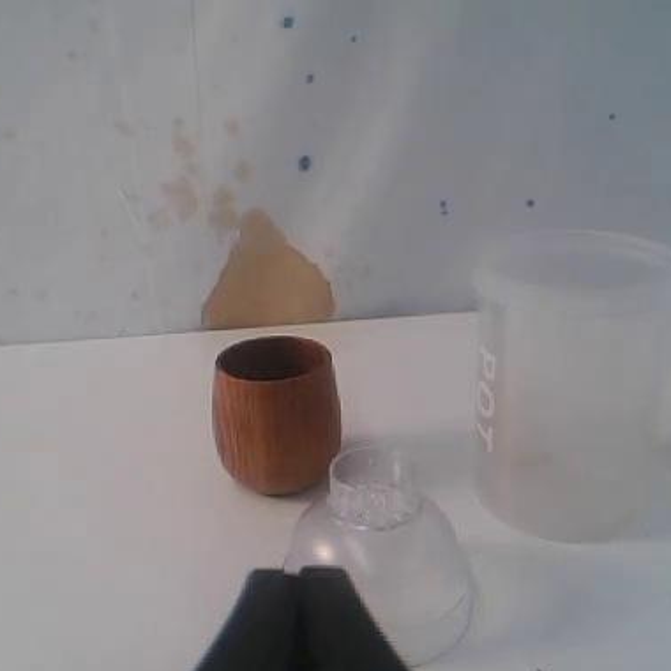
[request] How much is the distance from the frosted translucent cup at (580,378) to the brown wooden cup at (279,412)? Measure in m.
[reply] About 0.155 m.
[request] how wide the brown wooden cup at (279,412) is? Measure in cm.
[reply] About 7.3 cm.
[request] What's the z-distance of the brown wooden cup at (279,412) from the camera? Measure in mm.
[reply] About 472 mm.
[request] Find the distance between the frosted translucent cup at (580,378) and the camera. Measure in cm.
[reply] About 41.4 cm.
